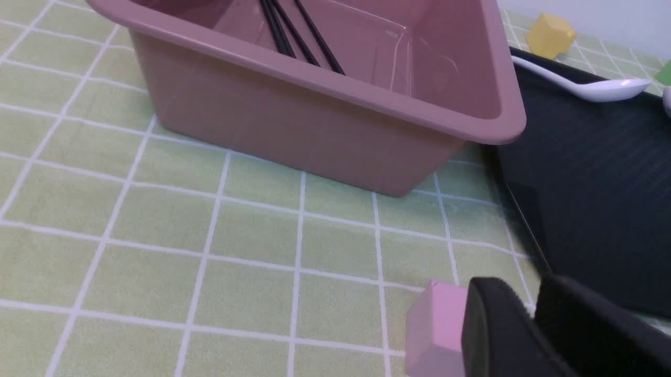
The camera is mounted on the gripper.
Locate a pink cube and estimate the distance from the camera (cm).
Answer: (432, 330), 22.4 cm
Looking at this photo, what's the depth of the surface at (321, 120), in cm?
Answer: 26.0 cm from the camera.
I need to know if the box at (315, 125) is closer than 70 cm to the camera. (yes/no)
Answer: yes
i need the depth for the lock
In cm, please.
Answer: I don't see the lock anywhere in the frame.
